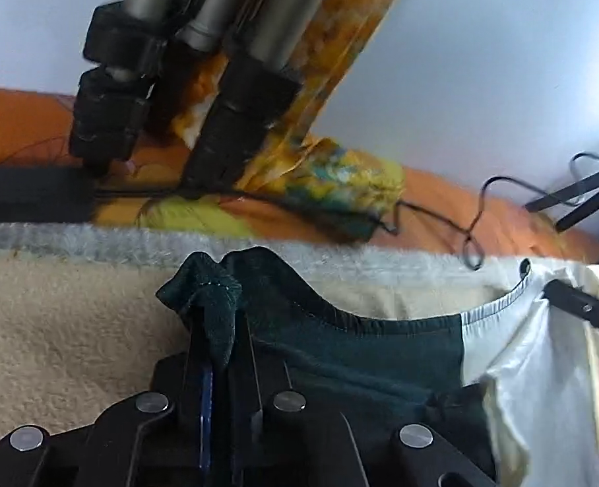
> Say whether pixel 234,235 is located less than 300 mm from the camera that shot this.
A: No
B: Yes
B: Yes
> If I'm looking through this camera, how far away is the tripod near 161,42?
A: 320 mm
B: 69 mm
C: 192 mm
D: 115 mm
D: 115 mm
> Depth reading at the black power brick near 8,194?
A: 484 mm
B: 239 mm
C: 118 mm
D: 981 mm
C: 118 mm
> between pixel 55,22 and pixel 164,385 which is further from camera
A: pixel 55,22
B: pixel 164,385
A: pixel 55,22
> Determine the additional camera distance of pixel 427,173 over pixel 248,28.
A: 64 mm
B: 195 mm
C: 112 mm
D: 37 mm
B: 195 mm
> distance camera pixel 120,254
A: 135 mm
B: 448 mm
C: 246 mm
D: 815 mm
A: 135 mm
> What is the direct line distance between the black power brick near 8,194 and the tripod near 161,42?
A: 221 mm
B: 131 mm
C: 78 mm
C: 78 mm
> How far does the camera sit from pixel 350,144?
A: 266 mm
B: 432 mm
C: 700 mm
A: 266 mm
